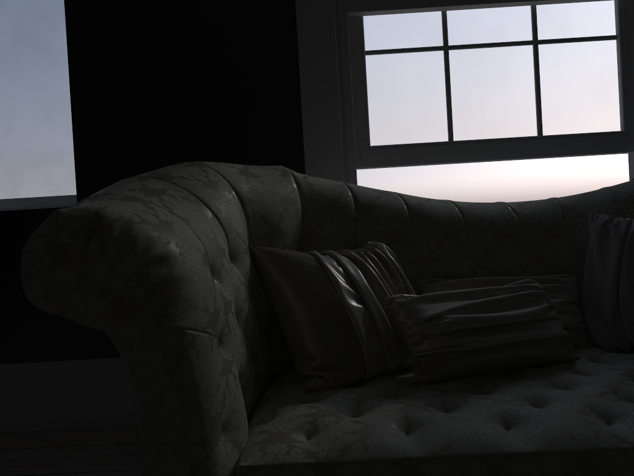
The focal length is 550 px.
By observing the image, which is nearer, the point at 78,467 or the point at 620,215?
the point at 620,215

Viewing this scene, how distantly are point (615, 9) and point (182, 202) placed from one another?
7.82 ft

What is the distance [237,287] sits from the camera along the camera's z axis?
145 cm

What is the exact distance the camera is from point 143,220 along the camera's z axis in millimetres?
1105

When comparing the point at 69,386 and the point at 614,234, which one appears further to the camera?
the point at 69,386

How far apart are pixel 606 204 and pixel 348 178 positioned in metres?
1.09

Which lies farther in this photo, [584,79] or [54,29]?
[54,29]

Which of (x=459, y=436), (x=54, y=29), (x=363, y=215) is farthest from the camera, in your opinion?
(x=54, y=29)

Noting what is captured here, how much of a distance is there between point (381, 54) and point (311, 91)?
1.34 feet

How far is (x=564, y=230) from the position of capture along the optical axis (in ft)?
6.60

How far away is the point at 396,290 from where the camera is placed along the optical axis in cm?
172

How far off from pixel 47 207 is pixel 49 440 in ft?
4.06

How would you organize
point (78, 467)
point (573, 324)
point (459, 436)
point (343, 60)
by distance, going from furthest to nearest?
point (343, 60) → point (78, 467) → point (573, 324) → point (459, 436)

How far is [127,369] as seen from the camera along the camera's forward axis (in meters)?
1.05

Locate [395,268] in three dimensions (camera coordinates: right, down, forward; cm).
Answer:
(25, 6, 179)

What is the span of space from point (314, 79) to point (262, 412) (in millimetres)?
1680

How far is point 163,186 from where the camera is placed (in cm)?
143

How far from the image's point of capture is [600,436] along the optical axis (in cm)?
108

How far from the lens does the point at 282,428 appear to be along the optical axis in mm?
1201

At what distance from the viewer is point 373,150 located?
2623 mm

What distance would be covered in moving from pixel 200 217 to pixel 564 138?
6.42ft

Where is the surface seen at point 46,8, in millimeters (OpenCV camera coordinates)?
(-1494, -1326, 3028)

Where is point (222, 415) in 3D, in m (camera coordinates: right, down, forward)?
(-0.19, 0.34, 1.11)
